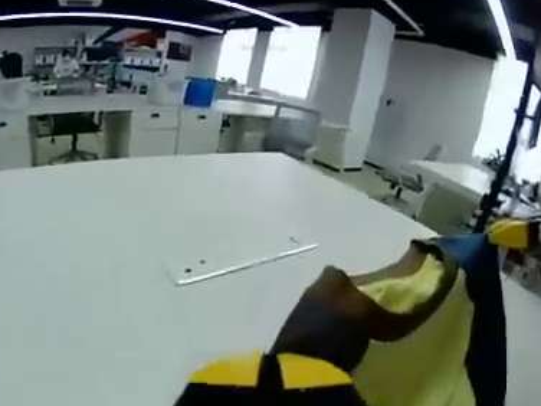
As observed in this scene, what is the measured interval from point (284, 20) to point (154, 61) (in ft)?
9.78

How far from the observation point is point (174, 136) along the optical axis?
2.31 m

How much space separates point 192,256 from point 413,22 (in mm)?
5146

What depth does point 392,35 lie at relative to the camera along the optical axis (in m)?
4.20

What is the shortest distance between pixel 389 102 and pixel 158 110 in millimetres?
4299

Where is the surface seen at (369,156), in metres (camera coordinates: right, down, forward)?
(1.834, -0.888, 5.412)

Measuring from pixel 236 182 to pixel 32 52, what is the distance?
243.00 inches

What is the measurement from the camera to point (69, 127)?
8.274ft

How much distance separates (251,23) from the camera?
6124 mm

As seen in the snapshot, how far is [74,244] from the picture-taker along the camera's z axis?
0.43 meters

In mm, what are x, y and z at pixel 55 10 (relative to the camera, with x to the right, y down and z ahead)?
(-4245, -3973, 3978)

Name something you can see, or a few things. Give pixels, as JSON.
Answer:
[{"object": "white tabletop", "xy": [9, 305]}, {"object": "garment", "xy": [426, 349]}]

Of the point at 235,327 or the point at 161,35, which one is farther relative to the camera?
the point at 161,35

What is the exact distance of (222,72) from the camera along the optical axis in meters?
6.76

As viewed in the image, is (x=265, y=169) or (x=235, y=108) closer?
(x=265, y=169)

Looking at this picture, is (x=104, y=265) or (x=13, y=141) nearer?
(x=104, y=265)

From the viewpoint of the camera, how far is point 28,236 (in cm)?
41.1

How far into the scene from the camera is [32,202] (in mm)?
516
